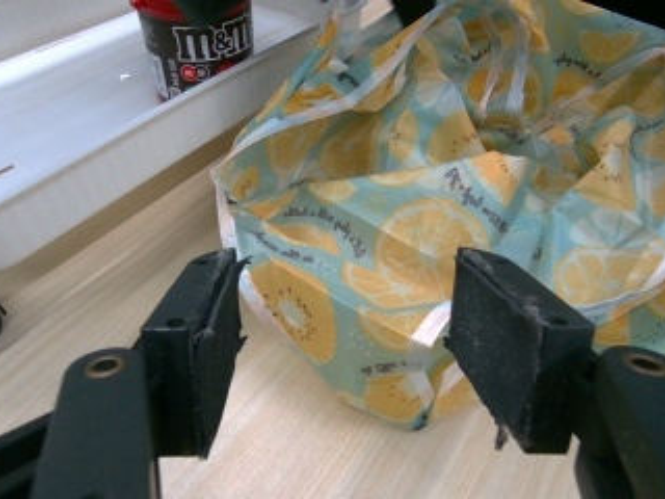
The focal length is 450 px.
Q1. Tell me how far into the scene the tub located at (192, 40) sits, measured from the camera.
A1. approximately 23.7 centimeters

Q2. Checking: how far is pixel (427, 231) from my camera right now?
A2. approximately 19.7 centimeters

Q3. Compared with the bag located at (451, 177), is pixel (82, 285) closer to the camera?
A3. no

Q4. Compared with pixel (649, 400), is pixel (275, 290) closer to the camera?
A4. no

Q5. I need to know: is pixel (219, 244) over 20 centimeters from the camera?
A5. yes

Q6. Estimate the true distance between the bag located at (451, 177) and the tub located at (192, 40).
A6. approximately 15.5 centimeters

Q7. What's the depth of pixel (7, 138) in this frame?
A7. approximately 25.7 centimeters

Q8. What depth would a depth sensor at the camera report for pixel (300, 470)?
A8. approximately 18.7 centimeters

